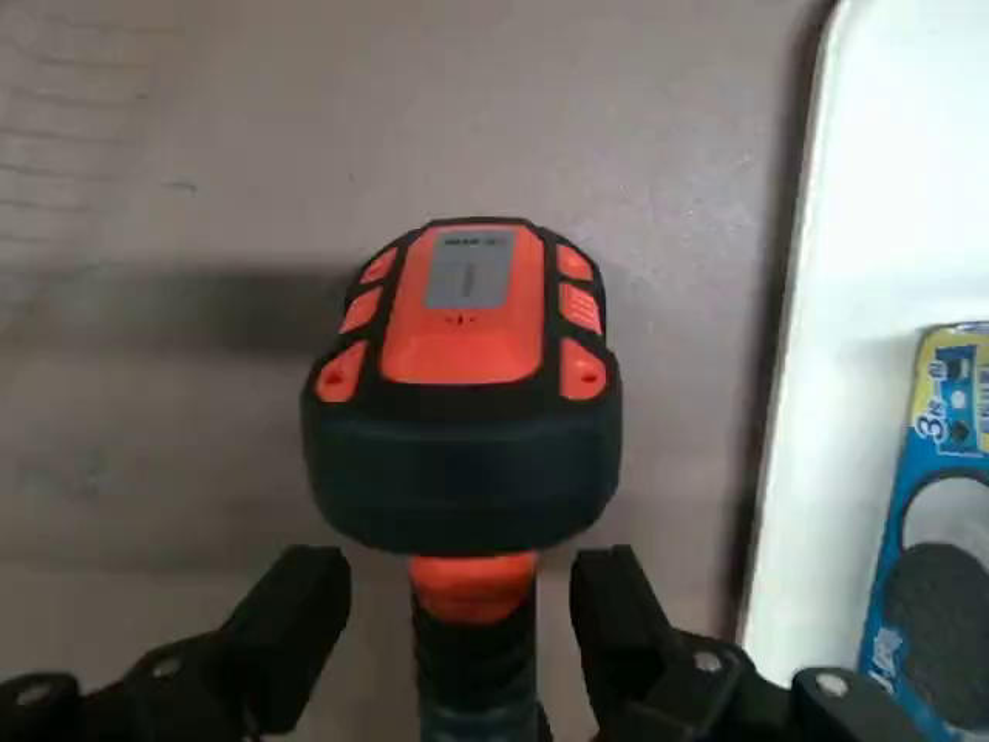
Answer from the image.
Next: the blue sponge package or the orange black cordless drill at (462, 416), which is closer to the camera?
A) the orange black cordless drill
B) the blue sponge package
A)
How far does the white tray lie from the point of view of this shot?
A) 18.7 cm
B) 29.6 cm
A)
